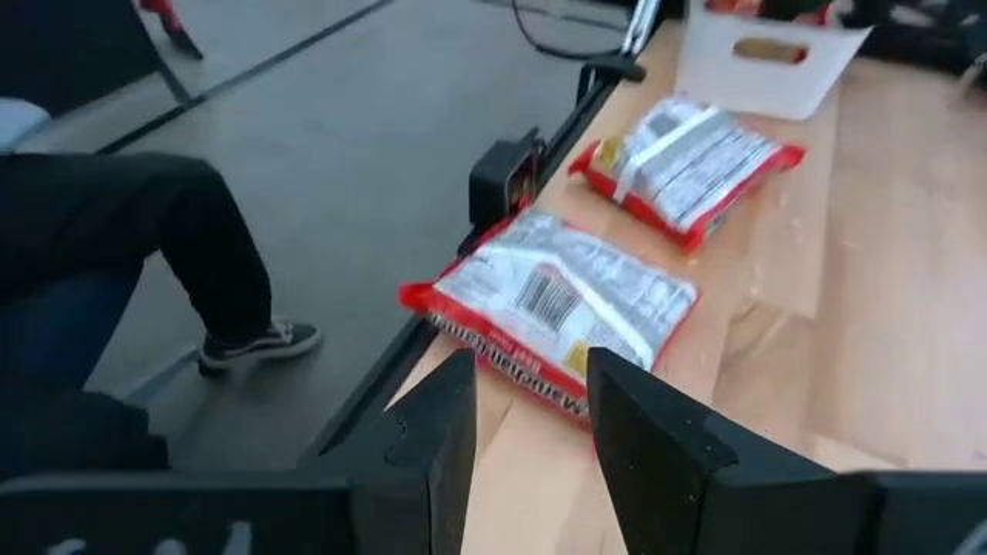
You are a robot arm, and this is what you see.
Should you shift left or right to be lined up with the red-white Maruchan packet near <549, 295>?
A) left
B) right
B) right
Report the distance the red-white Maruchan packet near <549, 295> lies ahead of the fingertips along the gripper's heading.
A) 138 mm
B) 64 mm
A) 138 mm
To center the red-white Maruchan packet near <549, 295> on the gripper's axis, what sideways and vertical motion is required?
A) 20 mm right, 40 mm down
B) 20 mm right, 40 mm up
A) 20 mm right, 40 mm down
